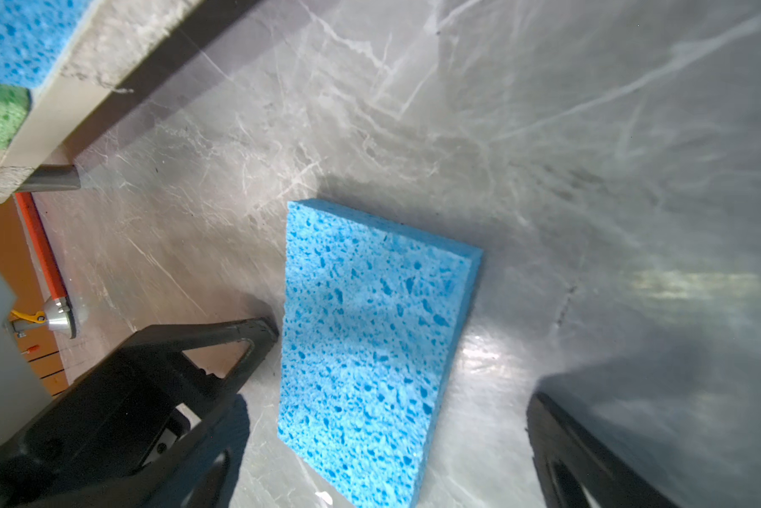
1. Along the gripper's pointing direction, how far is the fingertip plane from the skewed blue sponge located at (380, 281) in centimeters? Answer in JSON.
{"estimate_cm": 2.3}
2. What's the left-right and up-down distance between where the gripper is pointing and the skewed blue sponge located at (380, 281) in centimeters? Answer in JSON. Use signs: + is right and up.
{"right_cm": -0.3, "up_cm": 3.3}
